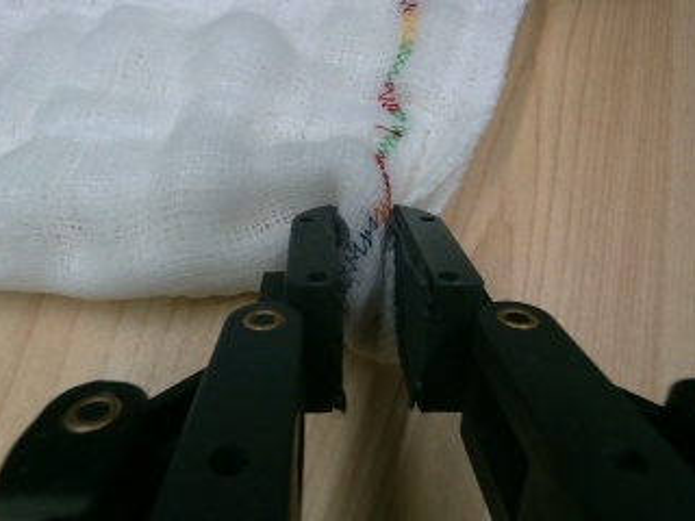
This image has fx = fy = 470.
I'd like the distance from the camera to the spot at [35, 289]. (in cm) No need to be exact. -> About 11 cm.
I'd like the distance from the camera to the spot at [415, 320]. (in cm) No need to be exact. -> About 8 cm.
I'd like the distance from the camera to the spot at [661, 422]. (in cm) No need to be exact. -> About 6 cm.
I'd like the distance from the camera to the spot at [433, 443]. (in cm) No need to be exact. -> About 10 cm.
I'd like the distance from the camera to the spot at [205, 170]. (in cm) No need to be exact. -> About 10 cm.
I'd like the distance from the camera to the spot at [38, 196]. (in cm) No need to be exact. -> About 10 cm.
